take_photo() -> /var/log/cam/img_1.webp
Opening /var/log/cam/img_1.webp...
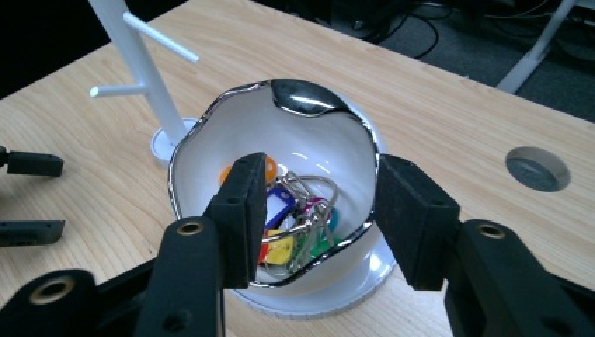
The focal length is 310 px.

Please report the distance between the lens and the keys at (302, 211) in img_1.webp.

19.9 centimeters.

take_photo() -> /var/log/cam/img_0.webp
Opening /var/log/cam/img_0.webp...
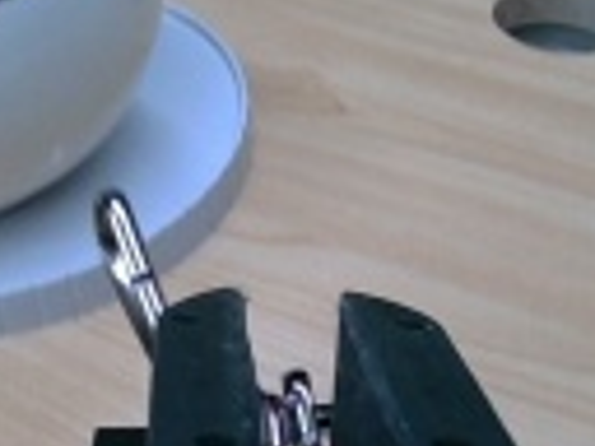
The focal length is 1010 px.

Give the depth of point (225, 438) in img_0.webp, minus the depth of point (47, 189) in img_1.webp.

-21.9 centimeters.

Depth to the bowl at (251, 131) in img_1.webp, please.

23.1 centimeters.

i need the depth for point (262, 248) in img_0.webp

29.2 centimeters.

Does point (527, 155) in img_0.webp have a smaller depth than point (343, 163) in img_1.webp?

No.

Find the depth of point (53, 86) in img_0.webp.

23.7 centimeters.

